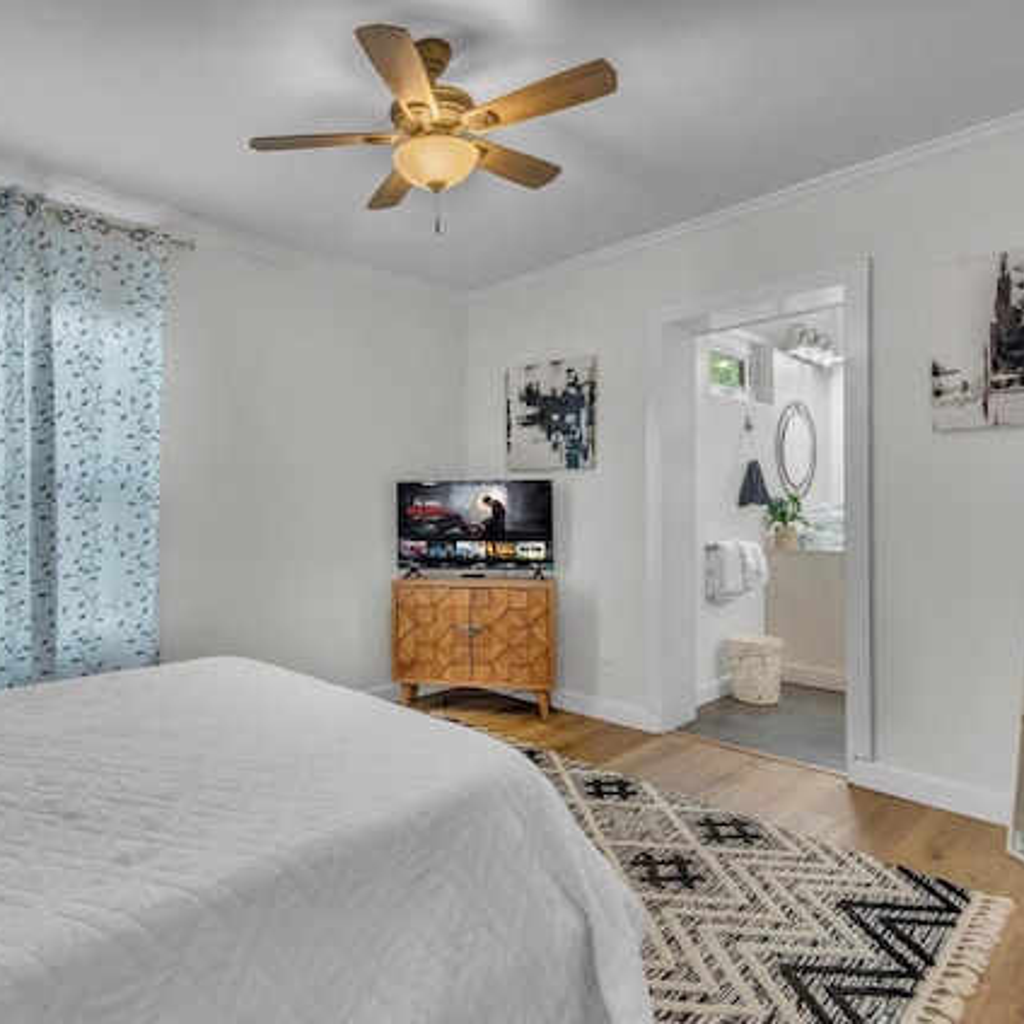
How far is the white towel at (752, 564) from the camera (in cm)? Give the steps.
Edges: (748, 540), (759, 588)
Actual size ≈ 30.3 cm
Apparent size = √((759 - 748)² + (588 - 540)²) = 49 px
Focal length ≈ 730 px
Depth = focal length × actual size / apparent size = 730 × 30.3 / 49 = 451.4 cm
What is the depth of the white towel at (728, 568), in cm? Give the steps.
Edges: (725, 540), (725, 602)
Actual size ≈ 37.2 cm
Apparent size = 602 - 540 = 62 px
Depth = focal length × actual size / apparent size = 730 × 37.2 / 62 = 438.0 cm
